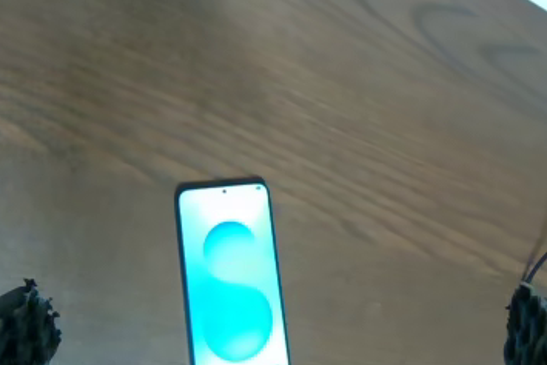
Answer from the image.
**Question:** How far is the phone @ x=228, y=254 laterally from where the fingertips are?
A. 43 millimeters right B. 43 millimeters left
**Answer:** B. 43 millimeters left

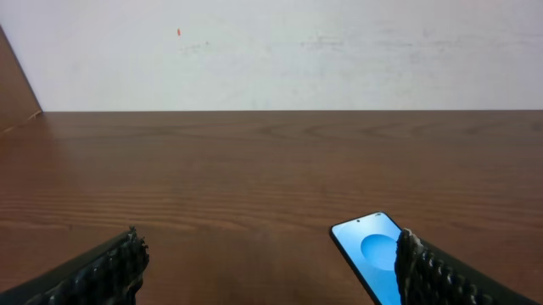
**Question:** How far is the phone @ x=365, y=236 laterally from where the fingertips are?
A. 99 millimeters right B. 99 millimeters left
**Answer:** A. 99 millimeters right

